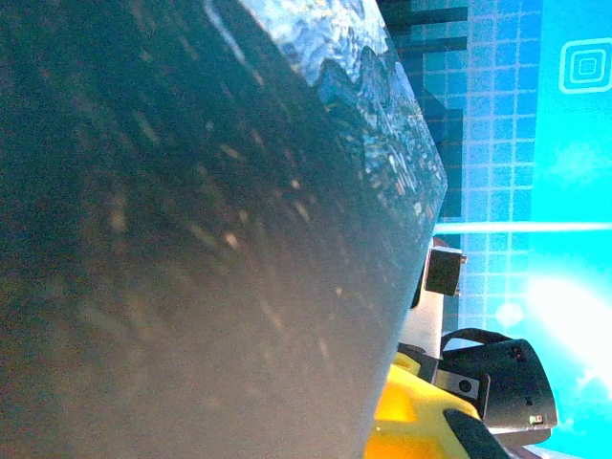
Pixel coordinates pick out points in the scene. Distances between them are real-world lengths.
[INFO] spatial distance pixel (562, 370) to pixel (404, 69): 22.8 in
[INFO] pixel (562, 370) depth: 25.0 in
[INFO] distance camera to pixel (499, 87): 22.8 in
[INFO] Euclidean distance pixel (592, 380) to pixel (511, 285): 8.6 in
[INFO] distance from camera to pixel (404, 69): 23.5 in
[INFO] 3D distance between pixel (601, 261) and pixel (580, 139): 7.9 in
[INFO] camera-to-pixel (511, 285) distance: 24.6 in
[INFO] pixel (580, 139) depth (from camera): 22.6 in
